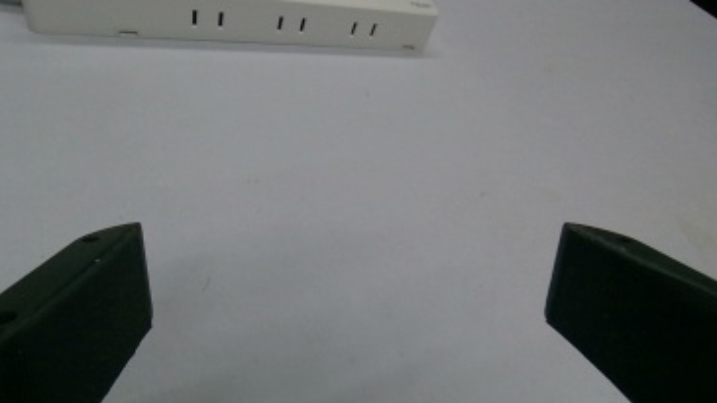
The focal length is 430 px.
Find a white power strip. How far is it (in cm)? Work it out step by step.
Position in the image: (350, 24)
Edges: (30, 25), (433, 25)
Apparent span = 433 − 30 = 403 px
Physical span ≈ 21.0 cm
Distance = focal length × physical span / apparent span = 430 × 21.0 / 403 = 22.4 cm
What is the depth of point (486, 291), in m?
0.17
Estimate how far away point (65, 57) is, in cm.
18.3
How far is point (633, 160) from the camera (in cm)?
25.5
